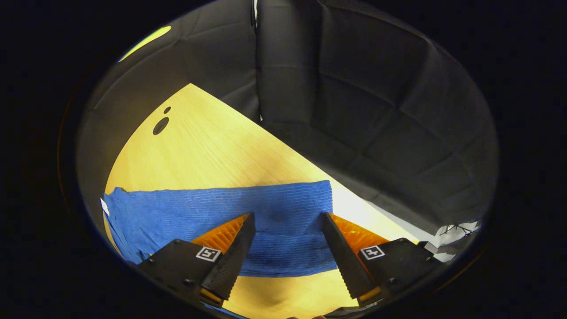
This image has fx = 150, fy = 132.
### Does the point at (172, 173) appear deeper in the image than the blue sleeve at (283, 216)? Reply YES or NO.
YES

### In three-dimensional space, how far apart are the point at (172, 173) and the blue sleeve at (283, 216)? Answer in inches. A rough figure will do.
approx 8 in

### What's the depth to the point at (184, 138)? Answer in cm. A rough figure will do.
Its depth is about 21 cm.

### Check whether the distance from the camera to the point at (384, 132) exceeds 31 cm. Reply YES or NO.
YES

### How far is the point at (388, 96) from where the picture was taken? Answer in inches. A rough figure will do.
Its depth is about 12 in.

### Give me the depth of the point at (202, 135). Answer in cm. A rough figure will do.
Depth: 21 cm.

